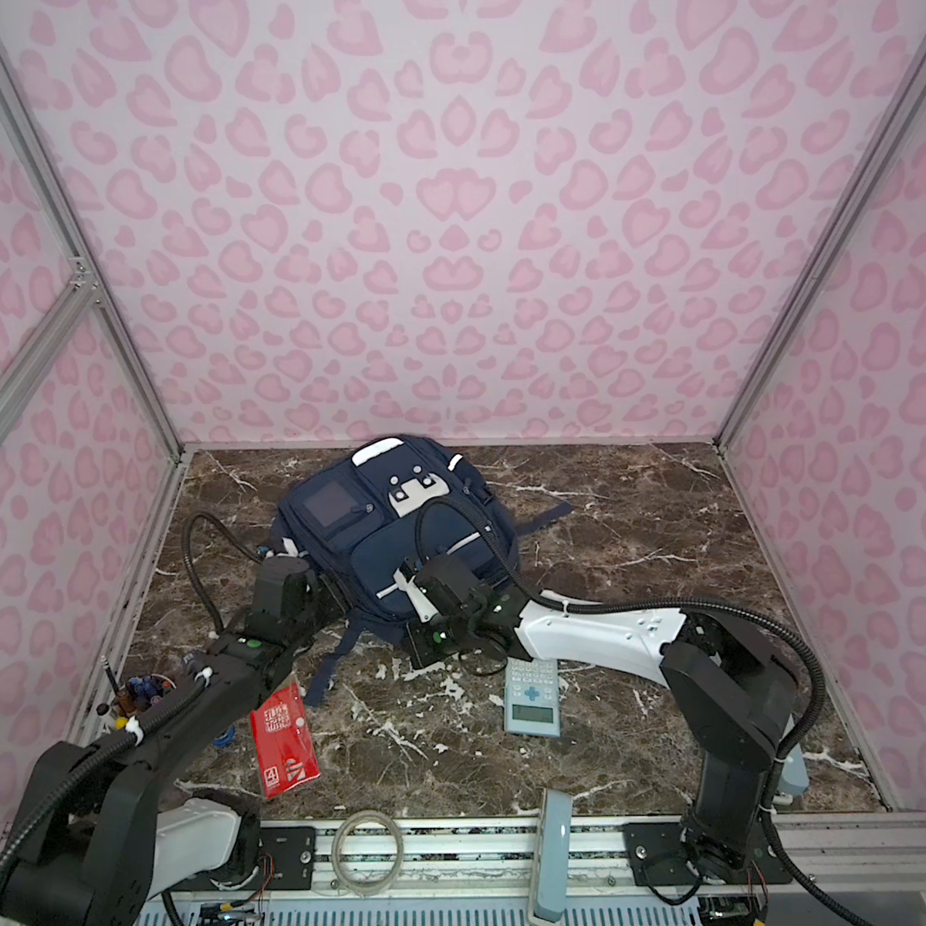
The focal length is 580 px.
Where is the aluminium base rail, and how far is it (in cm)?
(441, 856), 76.1 cm
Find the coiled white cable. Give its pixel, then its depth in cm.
(335, 845), 73.9 cm
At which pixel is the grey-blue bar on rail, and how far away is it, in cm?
(558, 806), 75.6 cm
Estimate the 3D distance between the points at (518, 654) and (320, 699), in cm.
37.3
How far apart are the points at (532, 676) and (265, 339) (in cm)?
75.4
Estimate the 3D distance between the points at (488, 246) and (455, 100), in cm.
21.6
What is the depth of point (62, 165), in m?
0.84
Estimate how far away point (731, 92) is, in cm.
78.6
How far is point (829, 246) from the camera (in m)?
0.91
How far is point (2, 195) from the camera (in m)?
0.78
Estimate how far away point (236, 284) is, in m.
0.99
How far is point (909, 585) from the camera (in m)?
0.82
